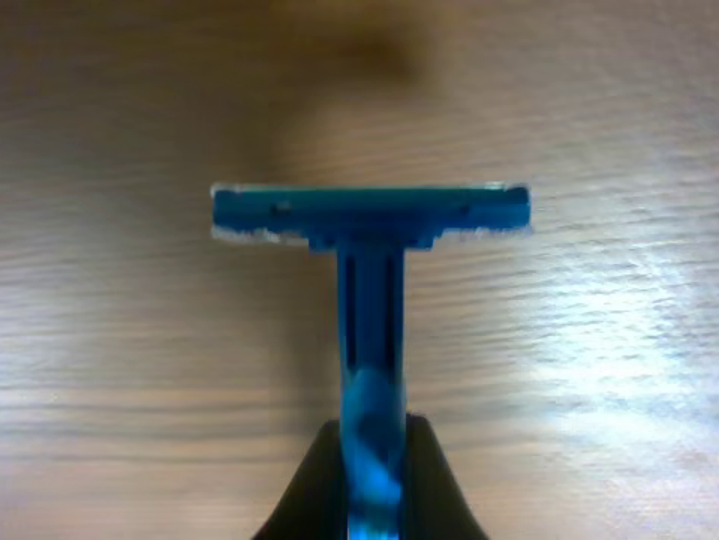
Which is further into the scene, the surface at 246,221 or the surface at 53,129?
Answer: surface at 53,129
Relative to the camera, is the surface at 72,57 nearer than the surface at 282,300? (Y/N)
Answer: Y.
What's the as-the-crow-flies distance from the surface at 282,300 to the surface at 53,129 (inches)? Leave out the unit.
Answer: 2.2
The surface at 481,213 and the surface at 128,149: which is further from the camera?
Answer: surface at 128,149
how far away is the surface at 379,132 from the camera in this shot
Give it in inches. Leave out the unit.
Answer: 3.5
